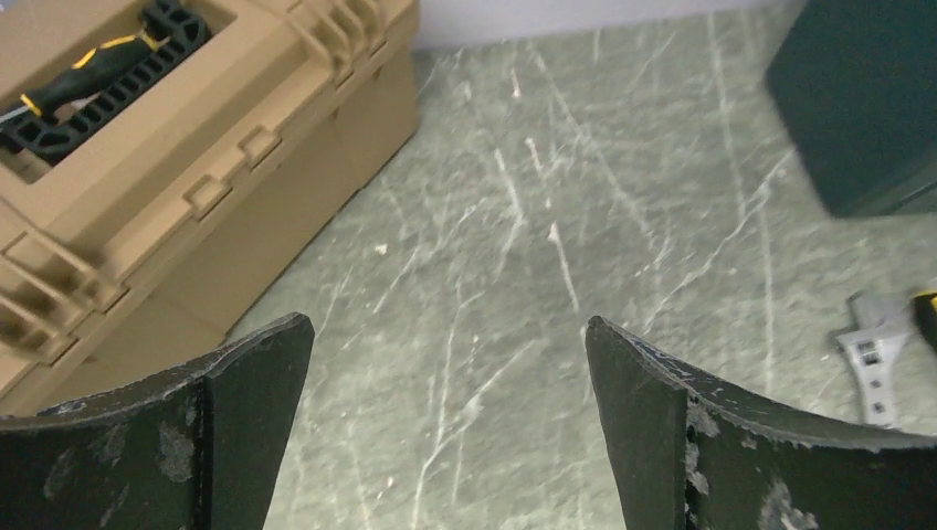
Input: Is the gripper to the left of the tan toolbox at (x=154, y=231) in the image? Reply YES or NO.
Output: NO
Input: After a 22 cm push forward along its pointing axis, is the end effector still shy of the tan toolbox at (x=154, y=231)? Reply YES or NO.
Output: NO
